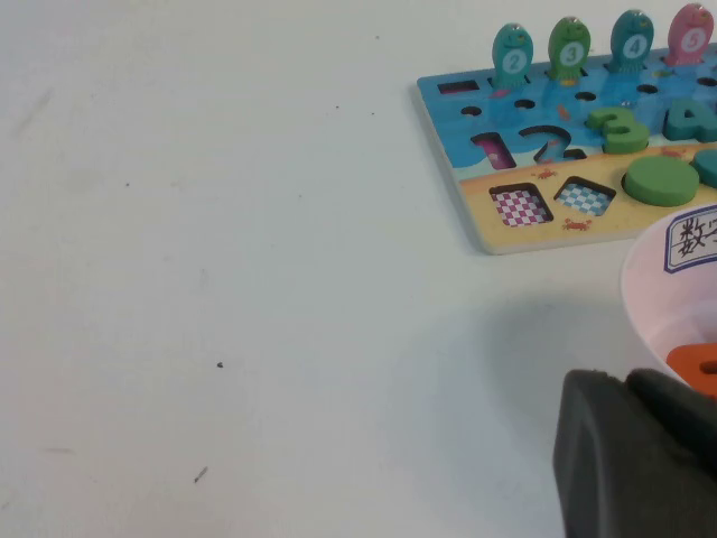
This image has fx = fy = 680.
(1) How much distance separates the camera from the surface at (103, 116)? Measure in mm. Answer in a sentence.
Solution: The estimated depth of the surface at (103, 116) from the camera is 449 mm.
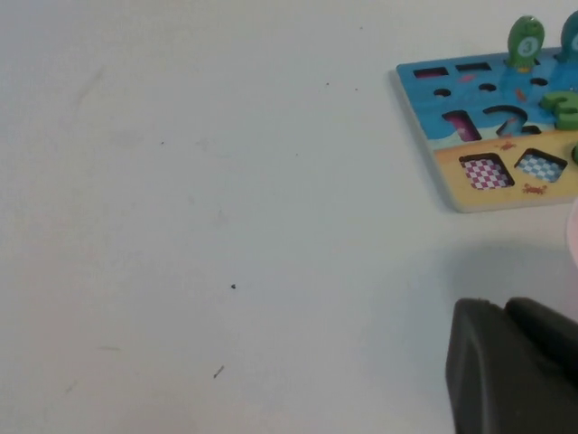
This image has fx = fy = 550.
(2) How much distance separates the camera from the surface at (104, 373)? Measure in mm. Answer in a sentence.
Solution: The estimated depth of the surface at (104, 373) from the camera is 255 mm.
